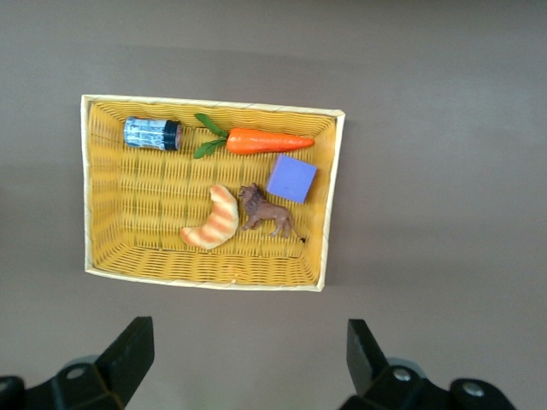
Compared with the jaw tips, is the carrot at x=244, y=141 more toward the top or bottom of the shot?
Top
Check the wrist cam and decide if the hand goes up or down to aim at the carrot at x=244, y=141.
Up
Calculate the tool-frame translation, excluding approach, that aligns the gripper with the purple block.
3.9 centimeters right and 6.4 centimeters up
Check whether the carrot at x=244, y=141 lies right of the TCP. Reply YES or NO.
NO
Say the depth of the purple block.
51.2 centimeters
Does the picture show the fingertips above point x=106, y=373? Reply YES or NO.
YES
